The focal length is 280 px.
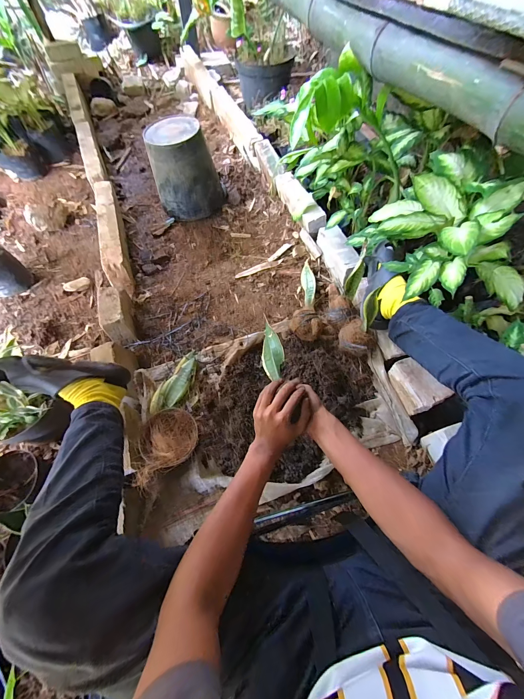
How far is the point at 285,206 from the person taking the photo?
51.73 inches

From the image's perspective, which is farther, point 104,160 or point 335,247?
point 104,160

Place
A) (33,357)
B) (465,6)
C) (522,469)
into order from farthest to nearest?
(33,357), (522,469), (465,6)

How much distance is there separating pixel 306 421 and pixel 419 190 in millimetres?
611

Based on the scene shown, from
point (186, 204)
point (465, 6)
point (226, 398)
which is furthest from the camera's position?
point (186, 204)

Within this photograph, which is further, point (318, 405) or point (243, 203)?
point (243, 203)

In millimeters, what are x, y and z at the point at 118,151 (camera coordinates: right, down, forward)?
(-867, -1199, 1690)

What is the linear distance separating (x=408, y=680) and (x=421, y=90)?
77.8 centimetres

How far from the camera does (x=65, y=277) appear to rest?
1.21 metres

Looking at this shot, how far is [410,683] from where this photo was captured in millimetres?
273

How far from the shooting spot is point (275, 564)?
0.42 m

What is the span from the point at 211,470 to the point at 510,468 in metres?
0.63

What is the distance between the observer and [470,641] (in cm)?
33.6

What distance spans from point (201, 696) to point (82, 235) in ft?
5.33

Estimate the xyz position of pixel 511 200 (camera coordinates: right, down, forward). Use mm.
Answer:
(549, -328, 613)

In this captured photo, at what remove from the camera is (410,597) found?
39.3 centimetres

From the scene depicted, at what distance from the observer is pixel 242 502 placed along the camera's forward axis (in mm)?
425

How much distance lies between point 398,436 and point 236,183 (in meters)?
1.43

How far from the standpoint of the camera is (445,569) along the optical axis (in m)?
0.34

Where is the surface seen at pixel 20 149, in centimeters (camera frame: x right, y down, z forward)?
(-128.0, -105.9, 148.1)

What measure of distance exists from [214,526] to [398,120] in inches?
53.52

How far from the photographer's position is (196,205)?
1.32 metres

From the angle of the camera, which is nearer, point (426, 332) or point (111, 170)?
point (426, 332)
